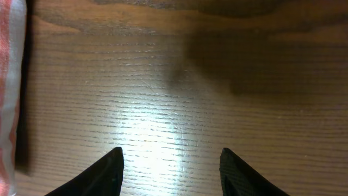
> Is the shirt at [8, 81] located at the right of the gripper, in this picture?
no
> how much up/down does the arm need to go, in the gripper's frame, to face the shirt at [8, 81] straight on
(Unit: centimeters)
2 cm up in the wrist view.
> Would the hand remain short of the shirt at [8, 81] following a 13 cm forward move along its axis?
no
